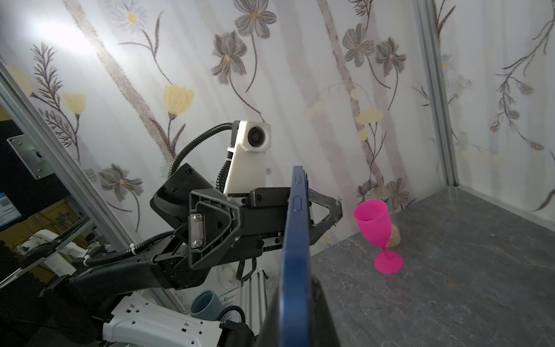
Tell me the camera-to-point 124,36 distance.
58.4 centimetres
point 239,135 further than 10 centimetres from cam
yes
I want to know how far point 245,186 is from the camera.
27.9 centimetres
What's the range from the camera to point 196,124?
66.2 centimetres
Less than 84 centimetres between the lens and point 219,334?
yes
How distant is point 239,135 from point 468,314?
54.1 centimetres
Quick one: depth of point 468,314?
43.3 centimetres
